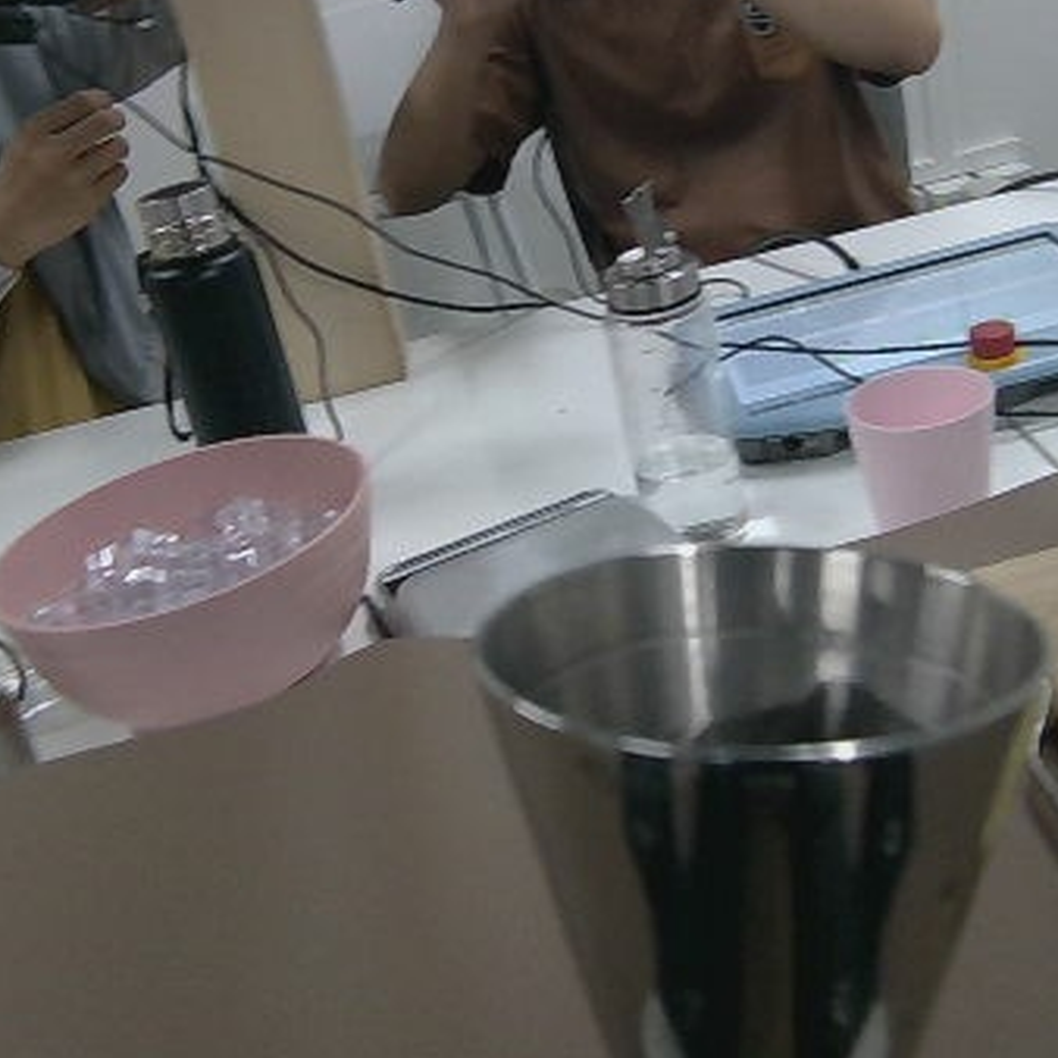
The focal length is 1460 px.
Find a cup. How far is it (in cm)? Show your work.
Location: (921, 424)
Edge pixels: (859, 459), (991, 421)
Size in the image = sqrt((991 - 859)^2 + (459 - 421)^2) = 137 px
True size ≈ 6.7 cm
Distance from the camera = focal length * true size / size in the image = 1460 * 6.7 / 137 = 71.4 cm
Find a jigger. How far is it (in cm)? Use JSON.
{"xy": [774, 934], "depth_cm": 14.5}
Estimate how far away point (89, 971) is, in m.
0.437
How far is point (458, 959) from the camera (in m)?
0.412
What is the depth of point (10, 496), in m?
1.081
